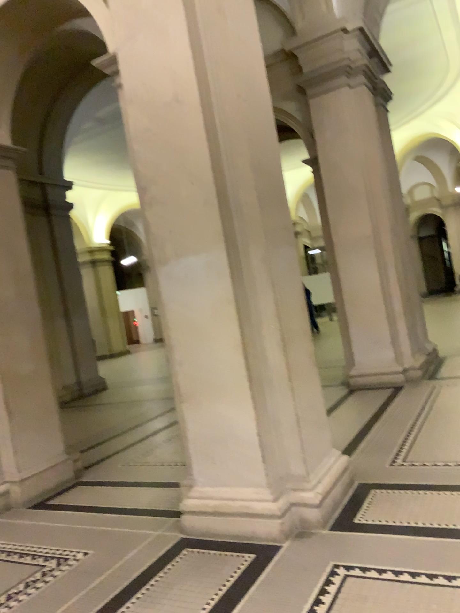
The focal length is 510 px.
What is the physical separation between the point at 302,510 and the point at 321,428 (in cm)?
51

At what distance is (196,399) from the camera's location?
328cm

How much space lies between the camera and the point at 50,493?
4.54 m

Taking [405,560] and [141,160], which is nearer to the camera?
[405,560]

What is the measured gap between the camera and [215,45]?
10.3ft

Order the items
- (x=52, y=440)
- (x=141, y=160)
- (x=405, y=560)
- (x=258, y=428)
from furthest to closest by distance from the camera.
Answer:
(x=52, y=440) > (x=141, y=160) > (x=258, y=428) > (x=405, y=560)

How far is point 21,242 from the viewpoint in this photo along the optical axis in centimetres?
484

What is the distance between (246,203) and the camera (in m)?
3.19

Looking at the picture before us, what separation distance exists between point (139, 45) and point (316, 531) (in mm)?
3223

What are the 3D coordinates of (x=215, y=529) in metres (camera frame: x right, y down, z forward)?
(-0.08, 1.43, 3.19)

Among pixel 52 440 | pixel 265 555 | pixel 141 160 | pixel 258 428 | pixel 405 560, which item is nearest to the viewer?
pixel 405 560

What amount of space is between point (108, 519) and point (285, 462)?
1497 mm

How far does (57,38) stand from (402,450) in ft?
15.4

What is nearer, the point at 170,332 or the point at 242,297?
the point at 242,297

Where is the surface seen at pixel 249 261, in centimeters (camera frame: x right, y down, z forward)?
(13, -24, 320)

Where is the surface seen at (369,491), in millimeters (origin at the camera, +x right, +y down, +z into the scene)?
(935, 1276, 3410)

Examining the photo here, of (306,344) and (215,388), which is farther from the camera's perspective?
(306,344)

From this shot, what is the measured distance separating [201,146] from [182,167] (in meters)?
0.19

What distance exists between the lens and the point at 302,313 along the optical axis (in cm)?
347

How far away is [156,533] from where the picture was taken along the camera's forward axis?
3.36 m

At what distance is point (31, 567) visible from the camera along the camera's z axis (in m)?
3.22

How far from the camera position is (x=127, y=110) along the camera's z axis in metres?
3.37

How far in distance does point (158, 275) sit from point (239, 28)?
1.66 metres
